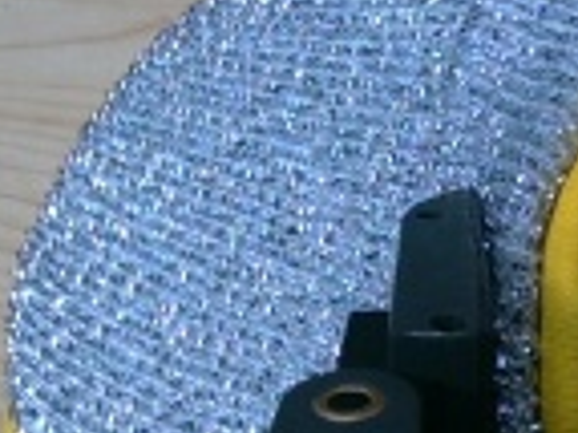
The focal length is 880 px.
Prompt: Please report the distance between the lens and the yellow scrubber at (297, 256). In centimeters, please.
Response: 11

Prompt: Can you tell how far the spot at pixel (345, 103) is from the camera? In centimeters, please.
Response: 12

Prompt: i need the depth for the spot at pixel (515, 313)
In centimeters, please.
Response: 9

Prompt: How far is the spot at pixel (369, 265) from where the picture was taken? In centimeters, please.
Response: 10

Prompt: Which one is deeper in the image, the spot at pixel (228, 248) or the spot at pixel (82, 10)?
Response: spot at pixel (82, 10)

